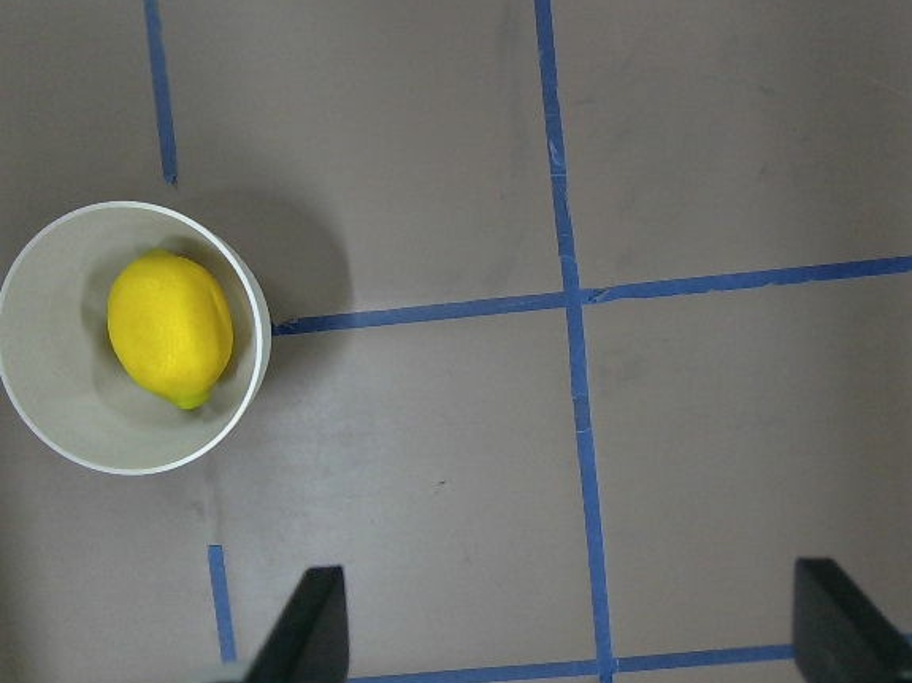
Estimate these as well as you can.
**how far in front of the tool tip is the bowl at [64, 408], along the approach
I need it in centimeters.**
27.2

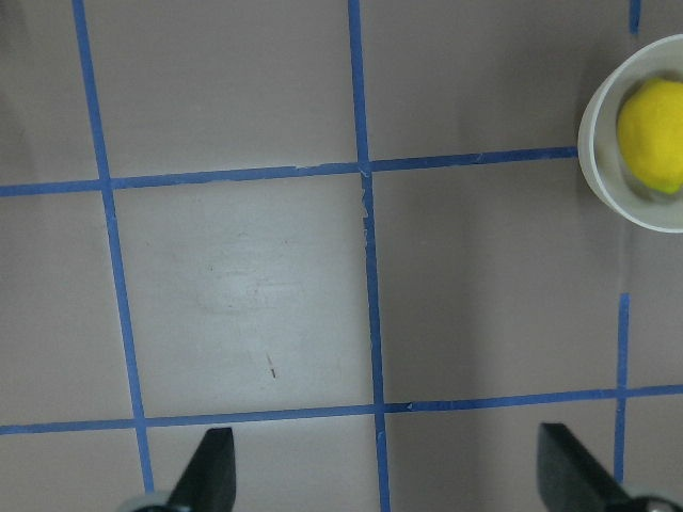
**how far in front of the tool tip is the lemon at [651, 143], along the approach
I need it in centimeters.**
25.4

